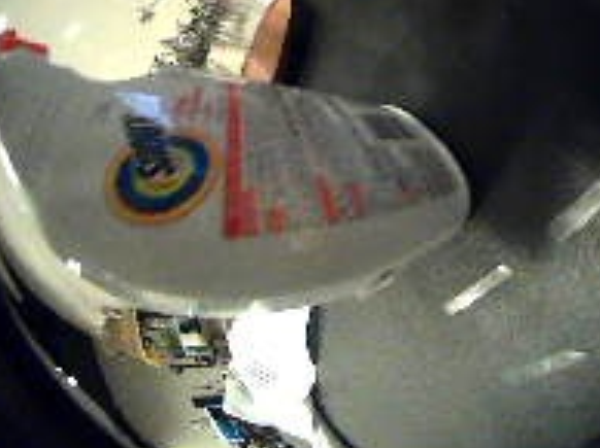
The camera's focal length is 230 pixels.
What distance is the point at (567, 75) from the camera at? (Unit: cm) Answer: The camera is 4.2 centimetres from the point at (567, 75).
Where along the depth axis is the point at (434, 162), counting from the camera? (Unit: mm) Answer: Maybe 102 millimetres.
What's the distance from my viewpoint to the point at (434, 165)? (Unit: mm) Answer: Somewhere near 101 millimetres.
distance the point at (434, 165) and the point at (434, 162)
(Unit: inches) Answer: It's about 0.1 inches.
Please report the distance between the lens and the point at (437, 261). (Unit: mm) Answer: Estimated at 134 millimetres.
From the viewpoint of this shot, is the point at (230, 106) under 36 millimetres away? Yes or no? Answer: no
